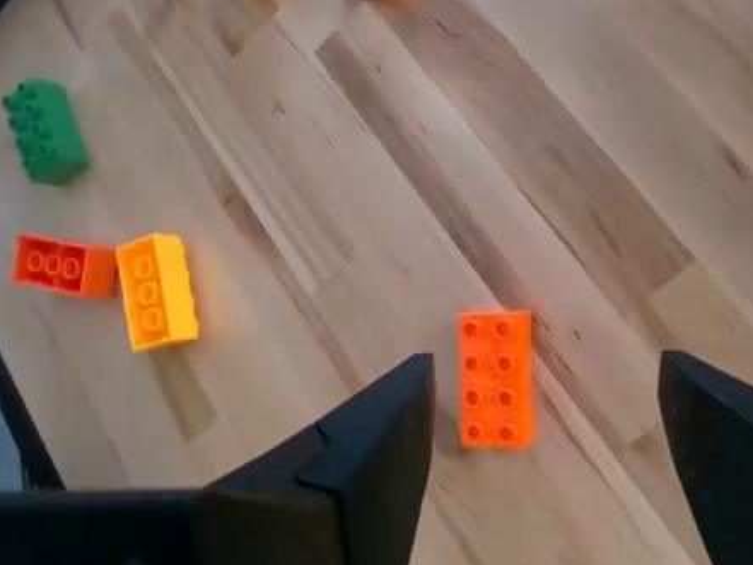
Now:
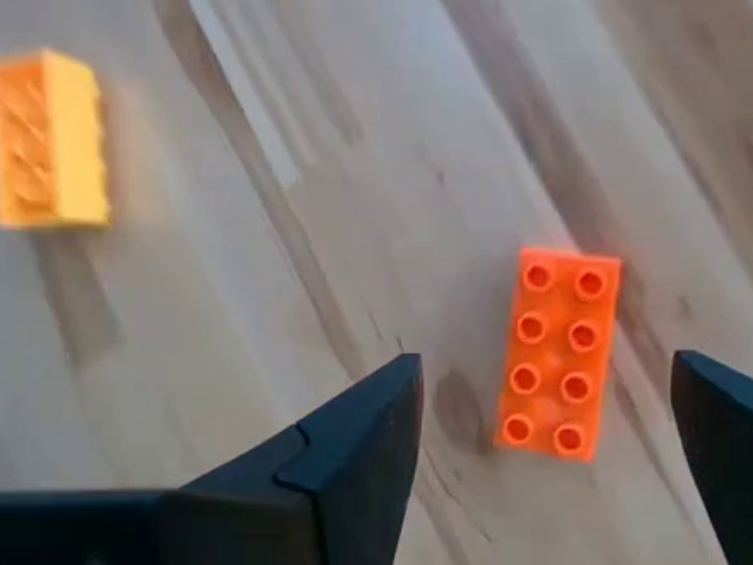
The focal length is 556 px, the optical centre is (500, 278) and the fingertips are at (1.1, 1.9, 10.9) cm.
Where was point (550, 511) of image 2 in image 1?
[511, 490]
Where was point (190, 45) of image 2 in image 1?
[239, 211]
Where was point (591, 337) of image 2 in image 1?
[509, 363]
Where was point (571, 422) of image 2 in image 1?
[505, 422]
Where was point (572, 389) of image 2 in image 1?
[503, 400]
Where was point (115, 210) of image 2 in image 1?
[202, 327]
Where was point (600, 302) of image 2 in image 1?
[511, 340]
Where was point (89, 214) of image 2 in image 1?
[189, 333]
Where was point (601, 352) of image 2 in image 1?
[518, 373]
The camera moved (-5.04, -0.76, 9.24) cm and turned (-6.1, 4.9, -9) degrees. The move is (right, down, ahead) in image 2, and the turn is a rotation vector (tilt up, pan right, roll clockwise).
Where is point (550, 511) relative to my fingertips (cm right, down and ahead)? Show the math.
Match in image 1: (511, 490)
Lens distortion: small
Without the rotation = (511, 490) rotated by (6.1, -4.9, 9) degrees = (436, 421)
Shift in x = 436 - 550 = -114 px
Pixels from centre = 436 - 500 = -64 px
Depth = (focal length * move right - pixels from centre * move ahead) / shift = (556 * (-5.04) - (-64) * 9.24) / (-114) = (-2802.24 - (-591.36)) / (-114) = -2210.88 / (-114) = 19.4 cm
Right of the camera = (x - centre x) * depth / focal length = (550 - 500) * 19.4 / 556 = 1.7 cm
Down from the camera = (y - centre y) * depth / focal length = (511 - 278) * 19.4 / 556 = 8.1 cm
From the fingertips = (right, down, depth) - fingertips = (1.7, 8.1, 19.4) - (1.1, 1.9, 10.9) = (0.6, 6.2, 8.5) cm
If I closed now, would that point be between the fingertips? no
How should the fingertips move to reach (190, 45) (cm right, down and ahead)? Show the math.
Match in image 1: (239, 211)
Lens distortion: small
Without the rotation = (239, 211) rotated by (6.1, -4.9, 9) degrees = (191, 99)
Shift in y = 99 - 45 = 54 px
Pixels from centre = 99 - 278 = -179 px
Depth = (focal length * move down - pixels from centre * move ahead) / shift = (556 * (-0.76) - (-179) * 9.24) / 54 = (-422.56 - (-1653.96)) / 54 = 1231.4 / 54 = 22.8 cm
Right of the camera: about -12.9 cm
Down from the camera: about -9.7 cm
From the fingertips = (right, down, depth) - fingertips = (-12.9, -9.7, 22.8) - (1.1, 1.9, 10.9) = (-14.0, -11.6, 11.9) cm
If I closed now, would that point be between the fingertips? no
